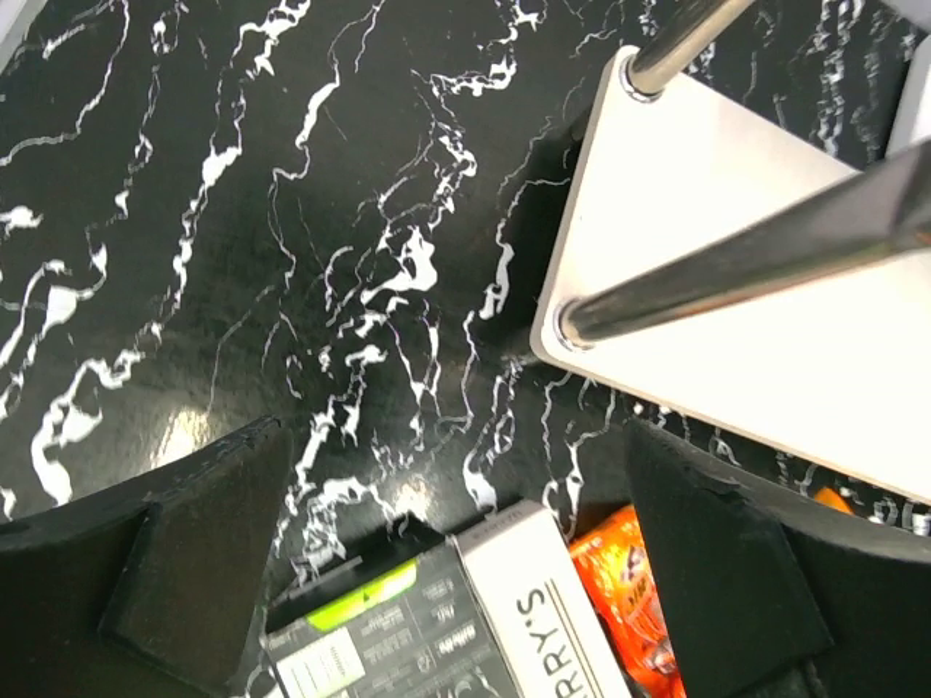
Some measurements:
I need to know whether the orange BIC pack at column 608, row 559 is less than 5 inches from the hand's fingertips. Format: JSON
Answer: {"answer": false}
